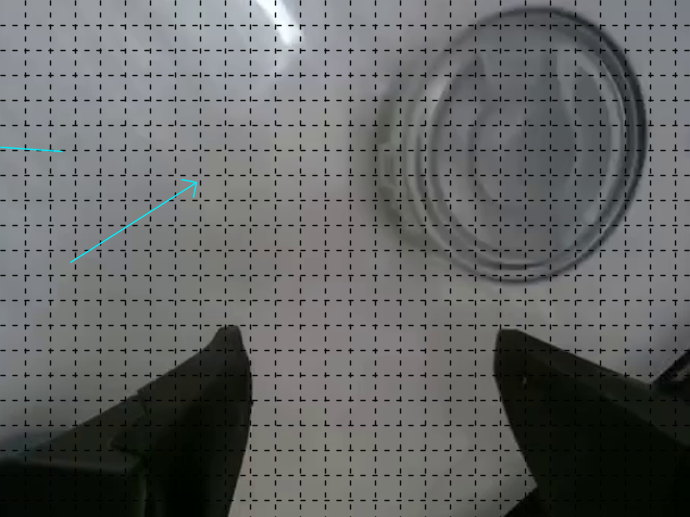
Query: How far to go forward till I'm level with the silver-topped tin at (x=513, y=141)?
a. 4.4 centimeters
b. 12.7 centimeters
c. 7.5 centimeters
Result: c.
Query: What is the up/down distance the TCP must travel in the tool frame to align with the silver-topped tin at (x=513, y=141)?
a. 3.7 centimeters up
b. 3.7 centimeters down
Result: a.
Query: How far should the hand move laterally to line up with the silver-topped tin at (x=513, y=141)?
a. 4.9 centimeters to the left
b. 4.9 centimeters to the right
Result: b.
